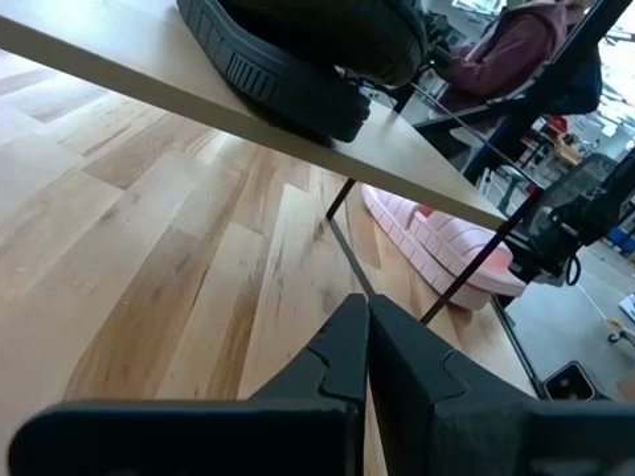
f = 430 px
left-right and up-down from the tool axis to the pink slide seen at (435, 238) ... right: 4.4 inches, down: 4.6 inches
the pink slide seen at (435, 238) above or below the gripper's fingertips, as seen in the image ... above
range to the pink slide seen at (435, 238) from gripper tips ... 16.7 inches
